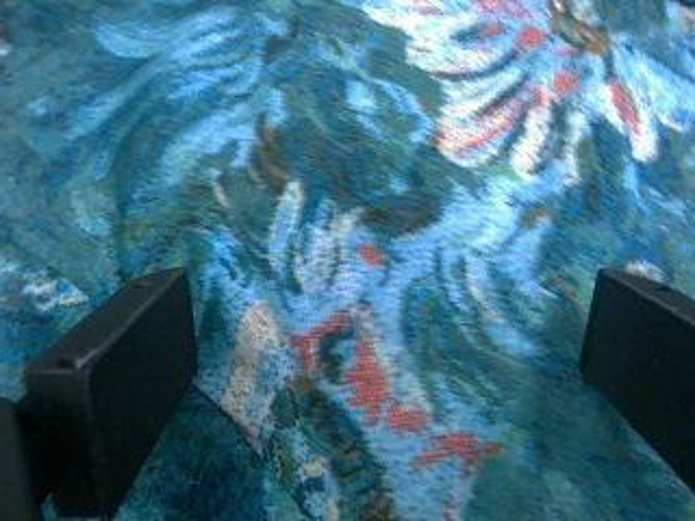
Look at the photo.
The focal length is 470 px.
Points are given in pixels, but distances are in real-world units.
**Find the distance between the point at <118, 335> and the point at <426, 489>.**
66 mm

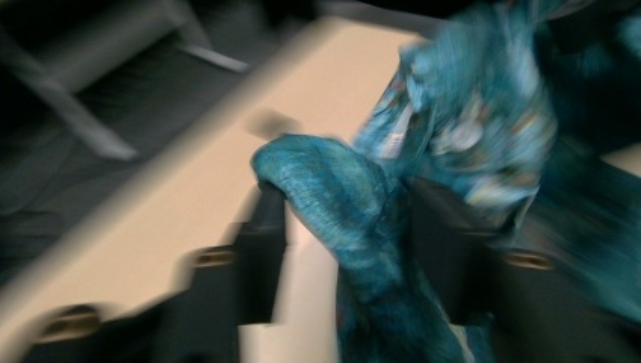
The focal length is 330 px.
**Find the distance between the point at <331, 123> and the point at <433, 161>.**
280 mm

